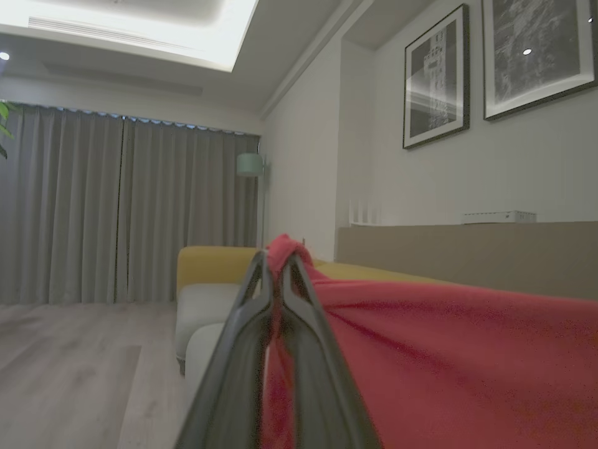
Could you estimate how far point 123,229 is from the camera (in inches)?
125.98

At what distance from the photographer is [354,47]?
210.2cm

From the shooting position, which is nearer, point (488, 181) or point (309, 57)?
point (488, 181)

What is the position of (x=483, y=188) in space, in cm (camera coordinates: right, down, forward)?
(80.3, -15.6, 139.1)

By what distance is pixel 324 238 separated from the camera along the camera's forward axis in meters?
2.145

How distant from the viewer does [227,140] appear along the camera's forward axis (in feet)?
12.091

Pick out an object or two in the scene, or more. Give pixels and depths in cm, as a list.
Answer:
- garment (469, 356): 12.0 cm
- wooden floor (14, 375): 143.0 cm

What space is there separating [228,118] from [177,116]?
581mm

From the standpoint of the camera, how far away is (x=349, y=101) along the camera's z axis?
2073mm

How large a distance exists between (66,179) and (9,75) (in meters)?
1.130

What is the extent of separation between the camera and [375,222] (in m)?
2.057

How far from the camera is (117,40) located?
2465 mm

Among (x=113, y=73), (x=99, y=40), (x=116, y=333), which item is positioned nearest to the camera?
(x=116, y=333)

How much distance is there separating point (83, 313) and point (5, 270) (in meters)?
1.005

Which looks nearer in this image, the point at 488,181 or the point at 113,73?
the point at 488,181

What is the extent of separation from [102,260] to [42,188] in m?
0.943

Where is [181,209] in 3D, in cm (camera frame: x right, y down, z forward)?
(-137.0, -17.2, 346.7)

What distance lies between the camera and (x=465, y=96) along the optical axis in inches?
57.93
